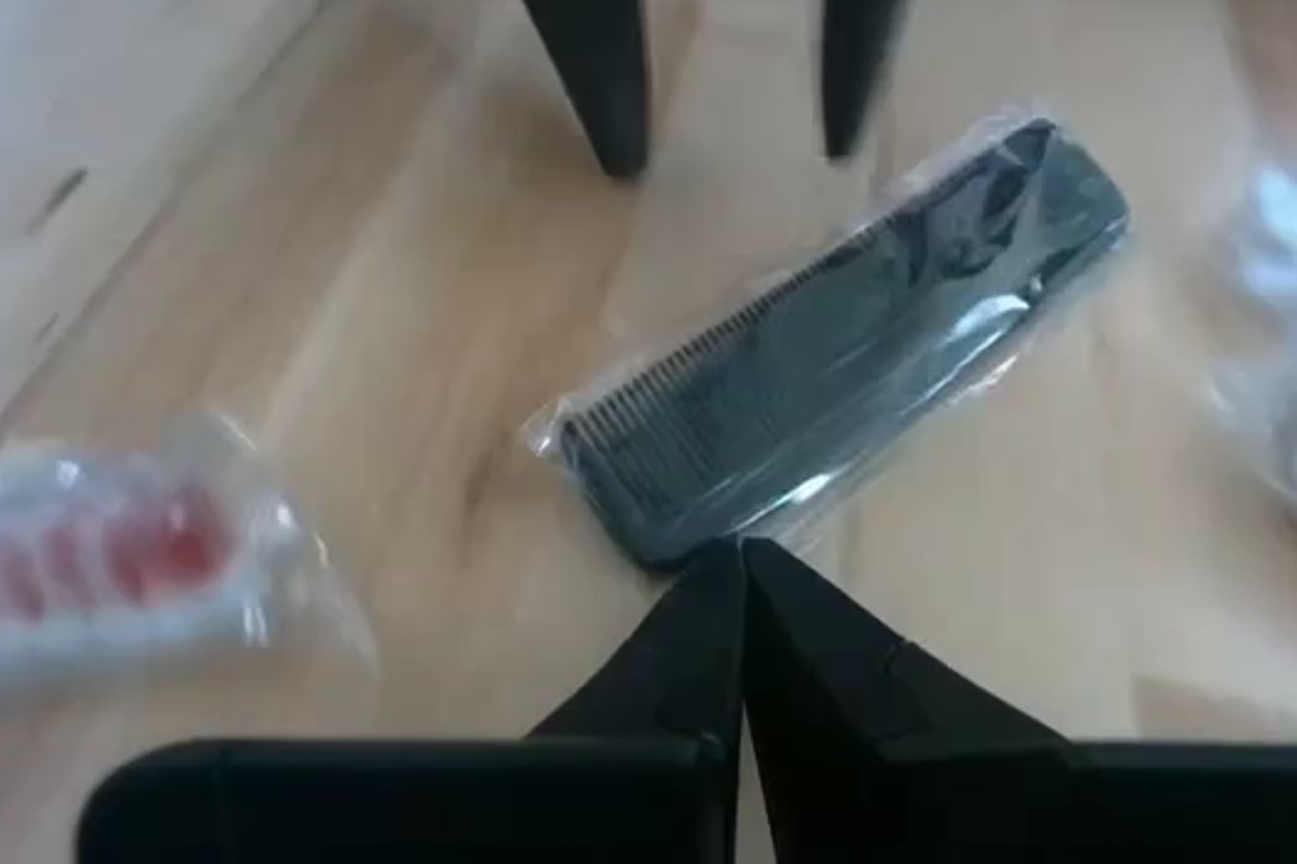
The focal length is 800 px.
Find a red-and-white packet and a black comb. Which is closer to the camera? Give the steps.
Red-and-white packet: at (94, 550), depth: about 9.9 cm
Black comb: at (833, 326), depth: about 12.6 cm
Depths: 9.9 < 12.6
Closer: red-and-white packet
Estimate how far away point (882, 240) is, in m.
0.133
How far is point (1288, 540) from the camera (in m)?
0.127
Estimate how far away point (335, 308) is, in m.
0.124
